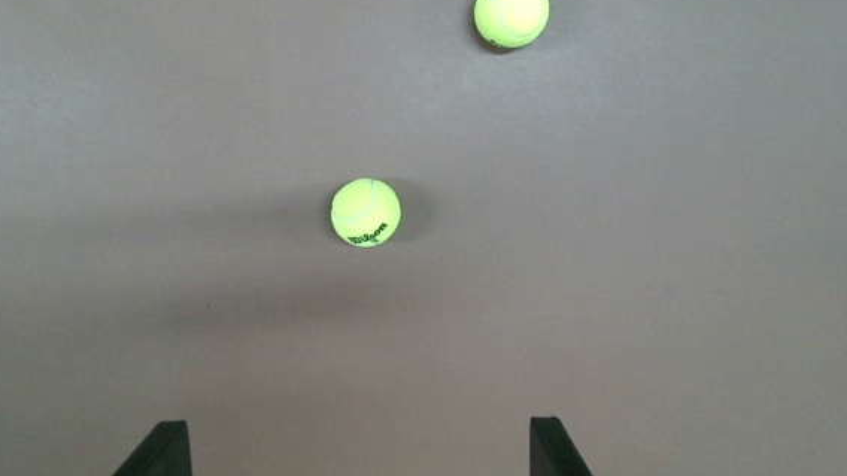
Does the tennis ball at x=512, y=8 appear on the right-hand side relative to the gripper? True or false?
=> true
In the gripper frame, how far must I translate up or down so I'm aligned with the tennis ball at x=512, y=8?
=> up 8.1 inches
